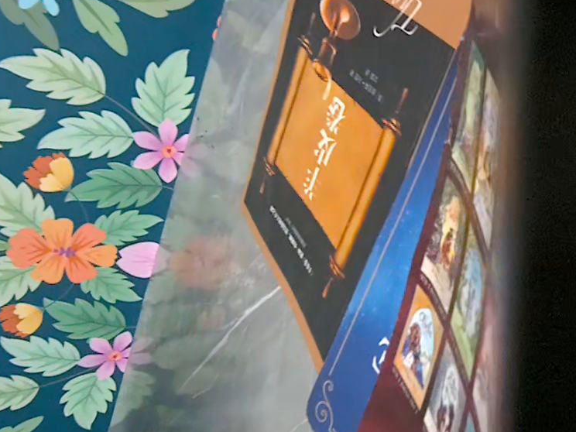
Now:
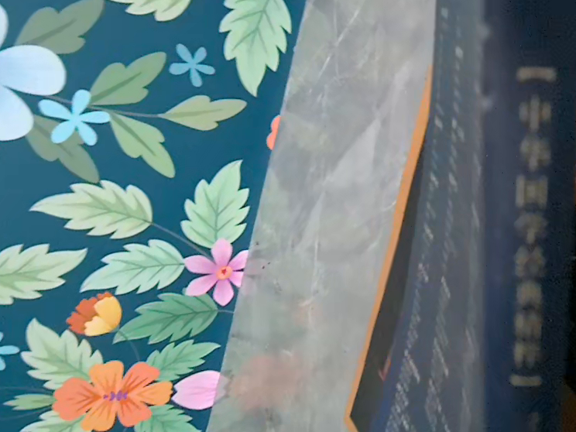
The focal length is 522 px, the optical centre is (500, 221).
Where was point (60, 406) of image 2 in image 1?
[14, 253]
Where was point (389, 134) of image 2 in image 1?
hidden
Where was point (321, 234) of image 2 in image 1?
[247, 96]
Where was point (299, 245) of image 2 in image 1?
[230, 112]
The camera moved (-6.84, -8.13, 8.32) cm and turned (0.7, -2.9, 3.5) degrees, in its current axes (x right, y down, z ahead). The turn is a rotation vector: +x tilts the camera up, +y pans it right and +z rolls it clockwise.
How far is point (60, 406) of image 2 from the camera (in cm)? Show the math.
In image 1: (14, 253)
Lens distortion: small, but non-square pixels can throw off triangulation
Depth by eye ≈ 43.5 cm
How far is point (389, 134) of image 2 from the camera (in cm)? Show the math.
In image 1: hidden, so can't triangulate
Depth by eye ≈ 27.6 cm
